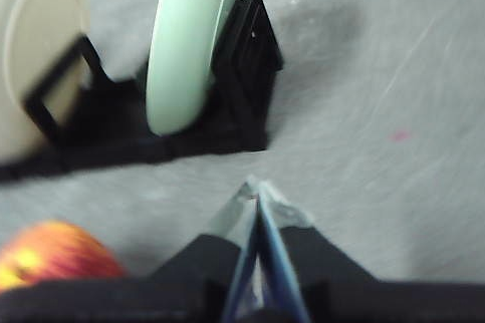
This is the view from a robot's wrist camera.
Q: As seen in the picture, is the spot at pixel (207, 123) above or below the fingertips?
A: above
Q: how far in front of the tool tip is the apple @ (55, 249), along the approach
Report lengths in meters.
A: 0.068 metres
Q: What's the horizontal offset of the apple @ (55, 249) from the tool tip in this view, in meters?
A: 0.100 metres to the left
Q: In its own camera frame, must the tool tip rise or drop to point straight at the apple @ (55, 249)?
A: down
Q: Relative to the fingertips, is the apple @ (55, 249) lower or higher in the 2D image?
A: lower
